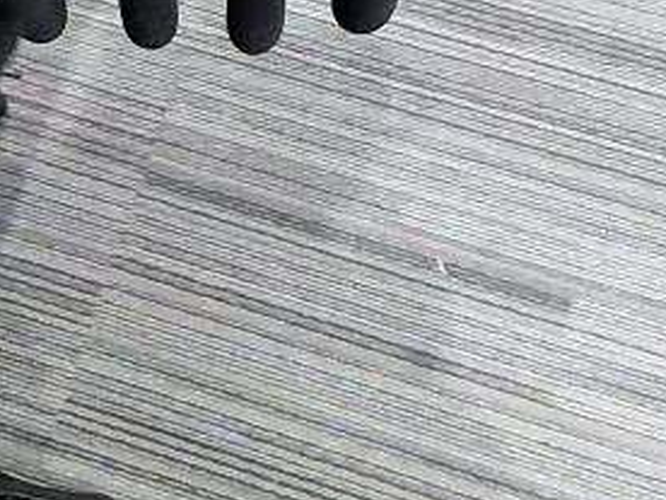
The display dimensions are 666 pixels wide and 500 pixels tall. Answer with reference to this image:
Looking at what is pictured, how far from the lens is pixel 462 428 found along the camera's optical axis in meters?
0.551

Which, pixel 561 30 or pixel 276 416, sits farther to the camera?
pixel 561 30

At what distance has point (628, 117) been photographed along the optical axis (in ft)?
2.015

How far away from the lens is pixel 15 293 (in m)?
0.534

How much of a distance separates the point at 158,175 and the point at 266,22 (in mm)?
410

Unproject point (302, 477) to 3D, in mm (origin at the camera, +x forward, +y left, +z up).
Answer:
(536, 23, -158)

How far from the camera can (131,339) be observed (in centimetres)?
53.9

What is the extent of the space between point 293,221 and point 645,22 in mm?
316

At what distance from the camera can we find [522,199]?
590 millimetres

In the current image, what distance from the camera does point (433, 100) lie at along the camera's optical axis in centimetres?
60.3

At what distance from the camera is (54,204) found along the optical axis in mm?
551

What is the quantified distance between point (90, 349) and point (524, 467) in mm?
312

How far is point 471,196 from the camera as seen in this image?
587mm

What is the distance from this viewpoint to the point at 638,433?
56.4 centimetres

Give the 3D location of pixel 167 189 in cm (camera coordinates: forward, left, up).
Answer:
(56.5, 12.7, 4.6)

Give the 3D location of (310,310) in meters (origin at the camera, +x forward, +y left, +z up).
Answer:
(0.558, 0.019, -0.045)

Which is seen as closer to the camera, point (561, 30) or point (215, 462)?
point (215, 462)

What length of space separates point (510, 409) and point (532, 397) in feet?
0.057

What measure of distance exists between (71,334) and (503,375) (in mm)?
309

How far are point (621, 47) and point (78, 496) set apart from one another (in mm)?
527
